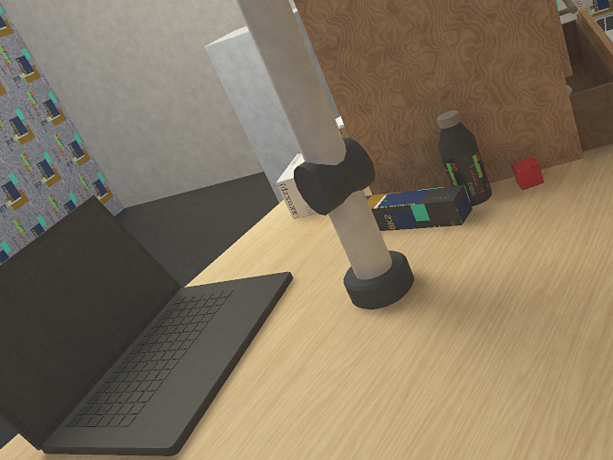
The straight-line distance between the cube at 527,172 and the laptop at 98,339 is 64.4cm.
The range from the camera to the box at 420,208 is 86.1cm.
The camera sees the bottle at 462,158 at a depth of 84.3cm.
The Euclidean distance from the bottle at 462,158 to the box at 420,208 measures 9.0cm.
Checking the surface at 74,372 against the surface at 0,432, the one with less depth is the surface at 74,372.
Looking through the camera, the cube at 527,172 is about 84.2cm away.
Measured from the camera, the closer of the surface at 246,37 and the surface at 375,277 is the surface at 375,277.
